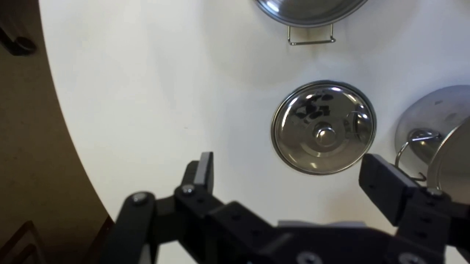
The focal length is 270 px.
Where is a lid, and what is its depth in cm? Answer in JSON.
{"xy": [324, 119], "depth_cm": 24.3}
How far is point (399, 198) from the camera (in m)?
0.127
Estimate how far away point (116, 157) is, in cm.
29.4
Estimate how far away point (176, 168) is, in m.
0.290
